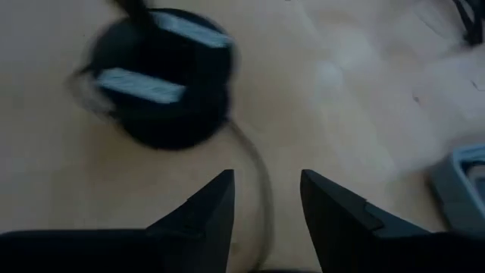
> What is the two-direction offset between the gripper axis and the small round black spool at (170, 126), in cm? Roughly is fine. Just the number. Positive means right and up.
(-5, 2)
